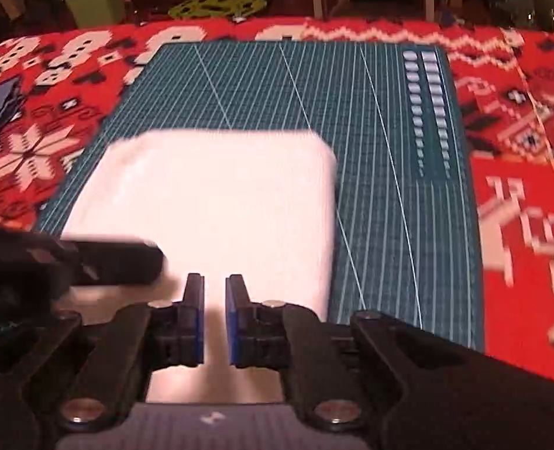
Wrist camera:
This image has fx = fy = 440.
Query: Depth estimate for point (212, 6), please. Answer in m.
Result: ~1.447 m
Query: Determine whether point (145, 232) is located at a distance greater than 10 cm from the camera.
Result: yes
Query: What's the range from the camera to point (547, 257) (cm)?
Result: ~22.9 cm
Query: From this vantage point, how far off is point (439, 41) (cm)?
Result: ~39.1 cm
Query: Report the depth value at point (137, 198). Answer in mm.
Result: ~223 mm
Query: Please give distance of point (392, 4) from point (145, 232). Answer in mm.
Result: ~1552 mm
